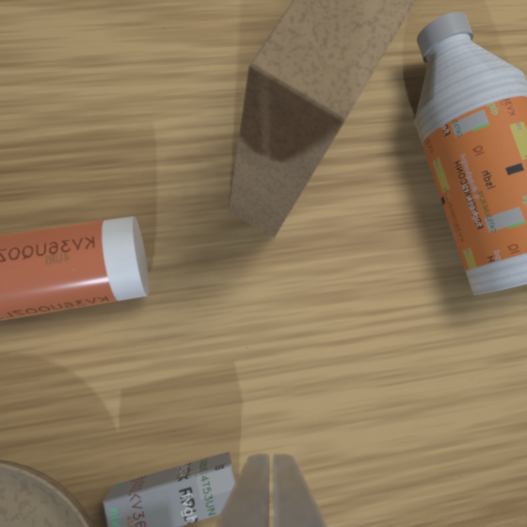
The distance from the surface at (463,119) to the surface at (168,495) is 246 millimeters.
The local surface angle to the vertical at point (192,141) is 90 degrees.
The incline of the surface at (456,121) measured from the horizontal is 52 degrees.
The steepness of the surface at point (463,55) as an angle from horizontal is 36 degrees.
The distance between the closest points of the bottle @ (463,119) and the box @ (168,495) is 164 millimeters.
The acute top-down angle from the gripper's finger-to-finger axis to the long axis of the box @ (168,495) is 14 degrees.
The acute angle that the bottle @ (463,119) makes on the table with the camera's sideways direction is 75 degrees.
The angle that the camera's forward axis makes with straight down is 12 degrees.
